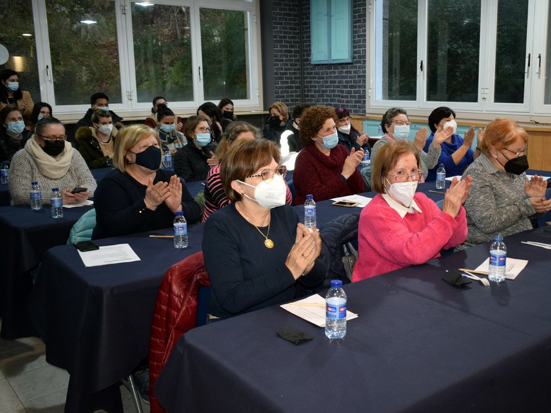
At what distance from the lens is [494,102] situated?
25.4 ft

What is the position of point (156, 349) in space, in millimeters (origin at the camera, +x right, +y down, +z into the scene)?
(-448, 540, 2140)

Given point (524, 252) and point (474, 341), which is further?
point (524, 252)

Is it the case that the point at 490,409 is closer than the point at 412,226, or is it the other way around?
the point at 490,409

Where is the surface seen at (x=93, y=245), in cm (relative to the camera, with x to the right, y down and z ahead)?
(-90, 19, 285)

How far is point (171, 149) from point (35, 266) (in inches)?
152

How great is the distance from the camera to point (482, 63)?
25.6ft

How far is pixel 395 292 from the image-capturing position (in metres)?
2.05

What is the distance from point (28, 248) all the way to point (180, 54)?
737cm

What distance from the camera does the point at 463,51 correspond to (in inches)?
322

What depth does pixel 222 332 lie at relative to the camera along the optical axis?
5.65 ft

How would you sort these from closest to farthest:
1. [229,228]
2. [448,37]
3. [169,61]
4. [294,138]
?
[229,228]
[294,138]
[448,37]
[169,61]

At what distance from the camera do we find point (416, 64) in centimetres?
896

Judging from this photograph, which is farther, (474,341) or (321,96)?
(321,96)

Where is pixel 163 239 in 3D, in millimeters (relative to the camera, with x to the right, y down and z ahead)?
(-600, 174, 3040)

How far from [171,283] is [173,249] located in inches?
30.7

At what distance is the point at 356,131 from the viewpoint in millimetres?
7177

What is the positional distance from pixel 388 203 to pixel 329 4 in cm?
846

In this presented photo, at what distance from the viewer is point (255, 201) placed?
2.22 m

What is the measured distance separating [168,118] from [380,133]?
3.74 m

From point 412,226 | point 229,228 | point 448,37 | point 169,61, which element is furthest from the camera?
point 169,61

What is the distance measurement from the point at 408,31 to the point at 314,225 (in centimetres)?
669

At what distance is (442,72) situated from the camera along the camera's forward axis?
8.57m
